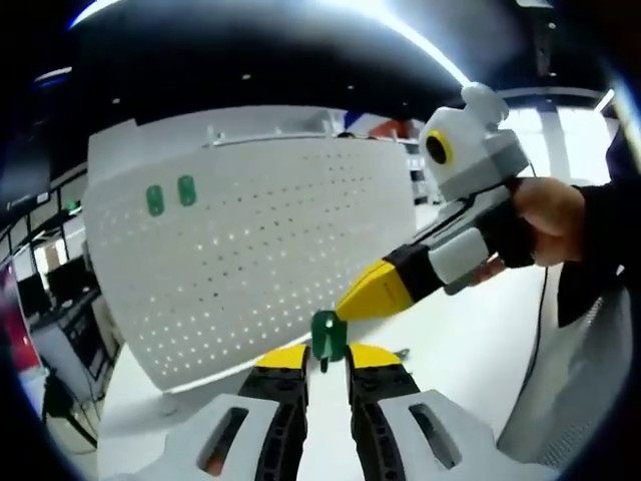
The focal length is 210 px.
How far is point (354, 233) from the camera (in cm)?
43.2
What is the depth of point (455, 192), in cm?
13.8
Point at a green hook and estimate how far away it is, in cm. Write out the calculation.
Location: (326, 337)
Edges: (311, 341), (347, 341)
Size in the image = 347 - 311 = 36 px
Actual size ~ 2.1 cm
Distance = focal length * actual size / size in the image = 210 * 2.1 / 36 = 12.2 cm
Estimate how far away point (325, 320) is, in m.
0.120
